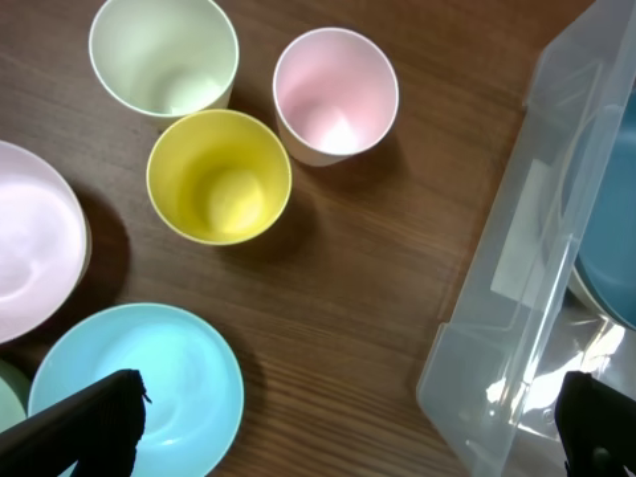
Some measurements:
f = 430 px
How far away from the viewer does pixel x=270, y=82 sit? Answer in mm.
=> 334 millimeters
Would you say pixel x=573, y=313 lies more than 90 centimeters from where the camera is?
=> no
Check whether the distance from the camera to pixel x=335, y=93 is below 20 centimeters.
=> no
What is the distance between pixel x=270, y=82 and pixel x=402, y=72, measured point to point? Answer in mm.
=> 108 millimeters
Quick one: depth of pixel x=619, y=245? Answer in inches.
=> 13.7 inches
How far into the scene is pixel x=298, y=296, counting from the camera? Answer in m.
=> 0.328 meters
